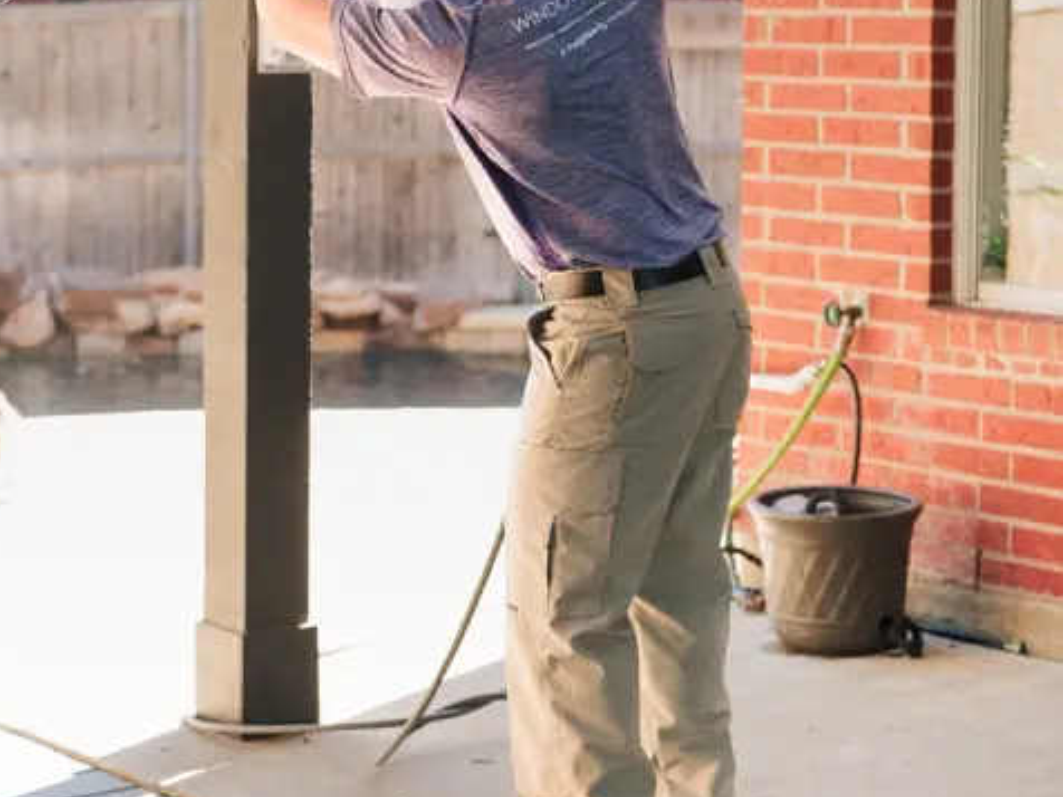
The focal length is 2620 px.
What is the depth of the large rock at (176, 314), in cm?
1735.9
